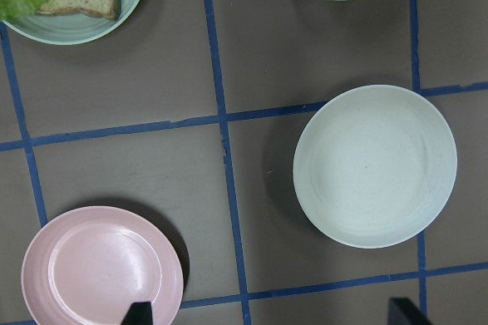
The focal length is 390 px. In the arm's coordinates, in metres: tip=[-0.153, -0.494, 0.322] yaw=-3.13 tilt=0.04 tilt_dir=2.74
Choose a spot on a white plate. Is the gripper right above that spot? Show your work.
White plate: pixel (374, 168)
Going straight down, the gripper lands at: (239, 181)
Offset right in the picture ≈ 0.172 m
Offset up in the picture ≈ 0.013 m
Picture right, in the arm's axes = (cos(yaw), sin(yaw)) = (cos(-3.13), sin(-3.13)) = (-1.000, -0.012)
Picture up, in the arm's axes = (-sin(yaw), cos(yaw)) = (0.012, -1.000)
Move = offset right · picture right + offset up · picture up = 0.172 · (-1.000, -0.012) + 0.013 · (0.012, -1.000) = (-0.172, -0.015) m
Goal = tip + move = (-0.153, -0.494) + (-0.172, -0.015) = (-0.325, -0.509) m
Distance to move = √((-0.172)² + (-0.015)²) = 0.173 m
Lined up (within 0.02 m)? 0.173 ≥ 0.02, so no
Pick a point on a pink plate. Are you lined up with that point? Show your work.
Pink plate: pixel (99, 259)
Going straight down, the gripper lands at: (239, 181)
Offset right in the picture ≈ -0.185 m
Offset up in the picture ≈ -0.097 m
Picture right, in the arm's axes = (cos(yaw), sin(yaw)) = (cos(-3.13), sin(-3.13)) = (-1.000, -0.012)
Picture up, in the arm's axes = (-sin(yaw), cos(yaw)) = (0.012, -1.000)
Move = offset right · picture right + offset up · picture up = -0.185 · (-1.000, -0.012) + (-0.097) · (0.012, -1.000) = (0.184, 0.099) m
Goal = tip + move = (-0.153, -0.494) + (0.184, 0.099) = (0.031, -0.395) m
Distance to move = √(0.184² + 0.099²) = 0.209 m
Lined up (within 0.02 m)? 0.209 ≥ 0.02, so no
